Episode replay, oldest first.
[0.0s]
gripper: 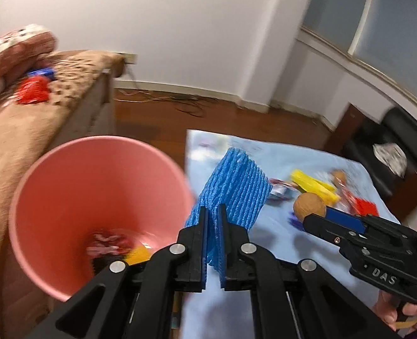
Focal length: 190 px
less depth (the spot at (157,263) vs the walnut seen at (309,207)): the spot at (157,263)
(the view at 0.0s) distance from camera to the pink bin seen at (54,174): 20.8 cm
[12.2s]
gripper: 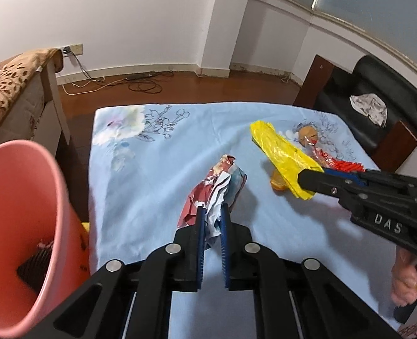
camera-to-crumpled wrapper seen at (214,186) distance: 12.6 cm
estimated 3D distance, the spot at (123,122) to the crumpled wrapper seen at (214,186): 18.3 cm
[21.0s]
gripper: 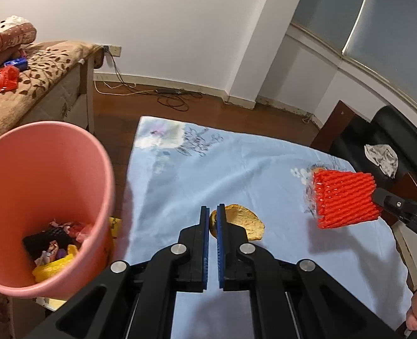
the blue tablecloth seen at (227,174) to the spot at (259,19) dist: 147.9 cm
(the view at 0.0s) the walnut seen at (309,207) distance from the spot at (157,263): 14.5 cm
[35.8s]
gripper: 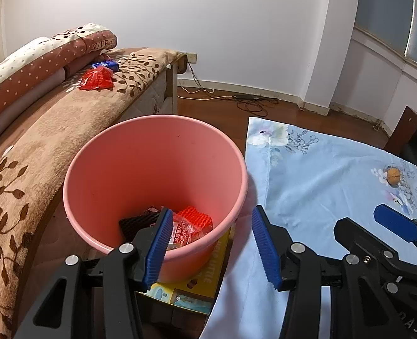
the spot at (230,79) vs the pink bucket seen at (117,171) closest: the pink bucket seen at (117,171)
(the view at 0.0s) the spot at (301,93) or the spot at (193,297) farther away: the spot at (301,93)
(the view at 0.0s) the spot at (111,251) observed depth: 30.7 cm
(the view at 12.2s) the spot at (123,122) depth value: 24.2 cm
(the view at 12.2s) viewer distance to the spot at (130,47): 119.9 cm
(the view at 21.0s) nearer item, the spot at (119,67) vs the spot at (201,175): the spot at (201,175)
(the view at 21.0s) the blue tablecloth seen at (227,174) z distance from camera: 28.3 cm
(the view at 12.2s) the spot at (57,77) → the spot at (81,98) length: 42.2 cm
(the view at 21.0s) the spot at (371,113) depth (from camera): 138.0 cm
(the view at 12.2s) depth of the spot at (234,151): 25.9 cm
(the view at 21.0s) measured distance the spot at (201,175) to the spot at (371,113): 209.0 cm
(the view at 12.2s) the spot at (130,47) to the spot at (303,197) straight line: 158.6 cm
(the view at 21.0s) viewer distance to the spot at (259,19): 112.4 cm
